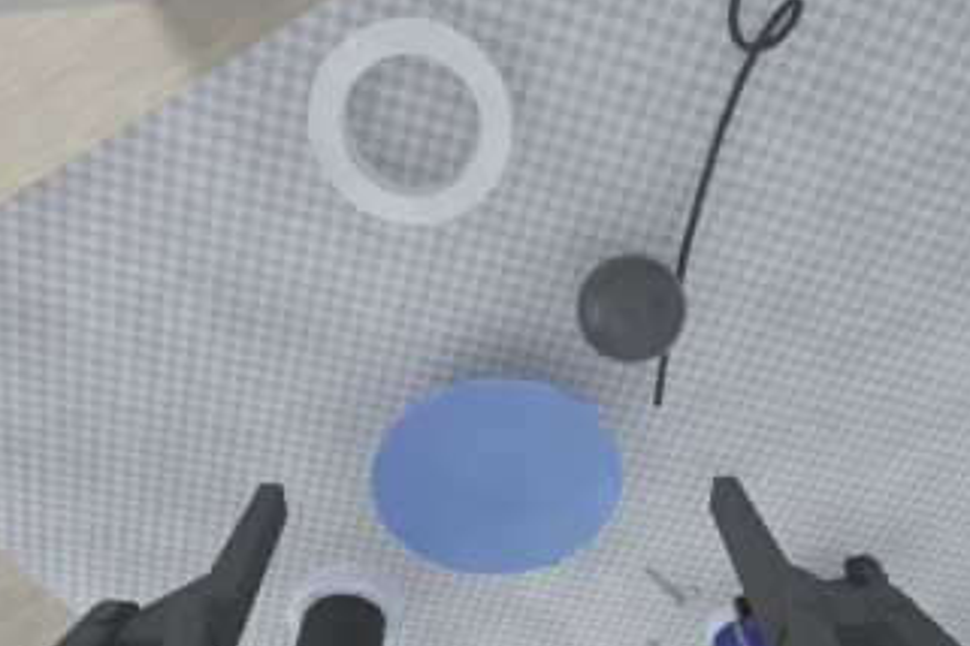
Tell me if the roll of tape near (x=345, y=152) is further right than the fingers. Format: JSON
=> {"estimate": false}
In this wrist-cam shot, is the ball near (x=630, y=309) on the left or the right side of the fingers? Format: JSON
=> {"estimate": "right"}
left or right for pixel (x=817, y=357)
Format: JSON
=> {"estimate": "right"}
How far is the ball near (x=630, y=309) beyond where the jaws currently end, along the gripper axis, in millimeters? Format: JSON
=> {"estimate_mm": 211}
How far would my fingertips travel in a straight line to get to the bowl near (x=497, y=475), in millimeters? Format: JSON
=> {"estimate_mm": 349}
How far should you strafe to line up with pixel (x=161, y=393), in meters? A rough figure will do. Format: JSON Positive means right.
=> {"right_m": -0.23}
